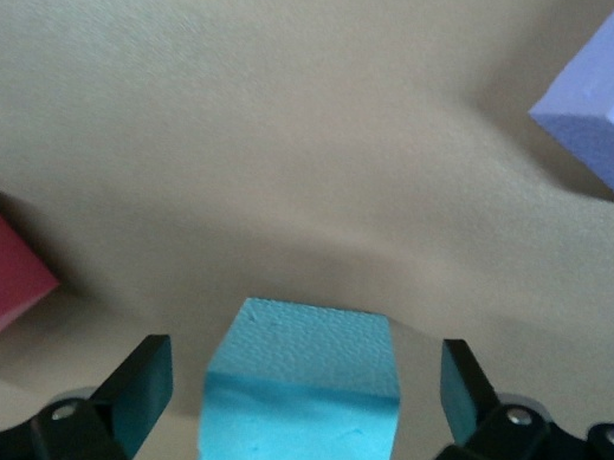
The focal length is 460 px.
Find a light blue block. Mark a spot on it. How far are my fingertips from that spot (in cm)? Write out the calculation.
Where the fingertips would meet: at (307, 361), depth: about 16.4 cm
Light blue block: at (302, 389), depth: about 13.6 cm
Ahead = object depth - fingertip depth = 13.6 - 16.4 = -2.8 cm
Right of the fingertips: about 0.0 cm
Down from the fingertips: about -0.2 cm
Total distance = sqrt(ahead^2 + right^2 + down^2) = sqrt((-2.8)^2 + 0.0^2 + (-0.2)^2) = 2.8 cm
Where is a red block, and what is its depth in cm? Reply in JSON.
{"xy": [2, 278], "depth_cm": 17.2}
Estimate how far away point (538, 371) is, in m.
0.193
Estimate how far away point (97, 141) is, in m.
0.184
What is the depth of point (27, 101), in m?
0.182
